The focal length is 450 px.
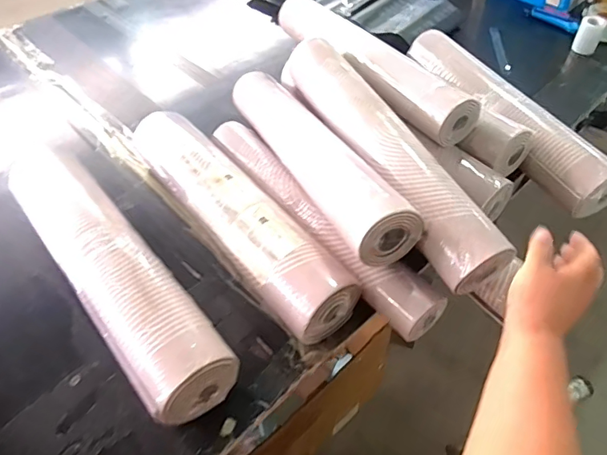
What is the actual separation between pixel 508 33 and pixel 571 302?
3.500 ft

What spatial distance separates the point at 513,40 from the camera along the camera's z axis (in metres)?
1.241

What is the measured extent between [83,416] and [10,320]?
0.209m

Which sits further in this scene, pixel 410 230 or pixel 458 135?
pixel 458 135

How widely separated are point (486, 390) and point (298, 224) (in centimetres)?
34.0

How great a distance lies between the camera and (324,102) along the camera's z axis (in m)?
0.761

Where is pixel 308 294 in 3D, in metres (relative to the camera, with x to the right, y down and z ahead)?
(0.007, 0.084, 0.569)

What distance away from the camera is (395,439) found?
1.312 m

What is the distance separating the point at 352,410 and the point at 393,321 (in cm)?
87.4

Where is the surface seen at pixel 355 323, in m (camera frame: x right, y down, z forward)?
(0.073, 0.136, 0.637)

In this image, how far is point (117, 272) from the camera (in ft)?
1.964

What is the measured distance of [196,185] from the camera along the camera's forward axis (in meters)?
0.716

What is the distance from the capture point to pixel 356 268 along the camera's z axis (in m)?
0.615

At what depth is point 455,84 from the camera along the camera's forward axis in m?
0.888

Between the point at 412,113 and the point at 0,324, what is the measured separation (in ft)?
2.268

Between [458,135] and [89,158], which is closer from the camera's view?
[458,135]

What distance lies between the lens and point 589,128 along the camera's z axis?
178.3 centimetres

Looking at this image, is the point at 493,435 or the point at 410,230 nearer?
the point at 493,435

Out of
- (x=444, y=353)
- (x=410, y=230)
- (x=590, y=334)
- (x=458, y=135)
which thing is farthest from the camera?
(x=590, y=334)

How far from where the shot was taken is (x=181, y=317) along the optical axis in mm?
556

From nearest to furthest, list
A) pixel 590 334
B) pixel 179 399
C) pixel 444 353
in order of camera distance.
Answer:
pixel 179 399 → pixel 444 353 → pixel 590 334

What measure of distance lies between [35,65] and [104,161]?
1.466 ft

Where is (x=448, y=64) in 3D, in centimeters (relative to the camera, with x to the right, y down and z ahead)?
(29.5, -33.2, 90.8)
